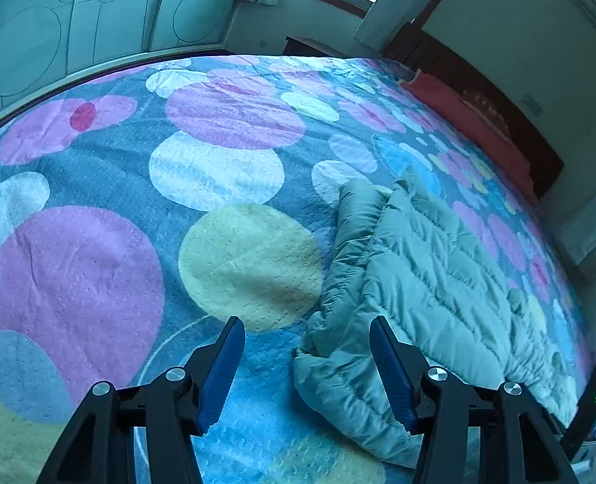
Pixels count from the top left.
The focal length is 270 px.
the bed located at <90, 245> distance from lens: 14.2 cm.
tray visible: NO.
